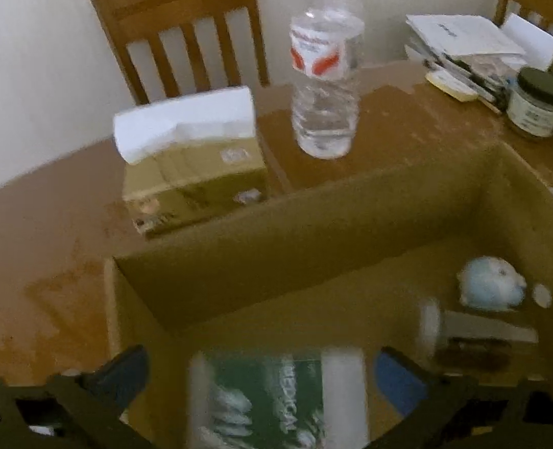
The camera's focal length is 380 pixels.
How far from the camera would you say the spot at pixel column 287, row 119 is, in centimetres? Answer in a sentence.
The distance from the camera to the spot at pixel column 287, row 119 is 46.9 centimeters.

Checking: how far is the spot at pixel column 303, row 100 from the spot at pixel column 287, row 119, in centimetres? Answer in a sentence.
Measured point to point, the spot at pixel column 303, row 100 and the spot at pixel column 287, row 119 are 10.4 centimeters apart.

whether the spot at pixel column 408, row 337 is farther from the viewer than the spot at pixel column 549, row 81
(Y/N)
N

Where along the depth axis is the spot at pixel column 303, row 100, counting from the camera, in centimetres? Answer in a sentence.
Judging by eye, the spot at pixel column 303, row 100 is 36.6 centimeters from the camera.

What depth would a depth sensor at the camera report for the spot at pixel column 377, row 36, in centimetres? Answer in a sentence.
Seen from the camera, the spot at pixel column 377, row 36 lies at a depth of 108.6 centimeters.

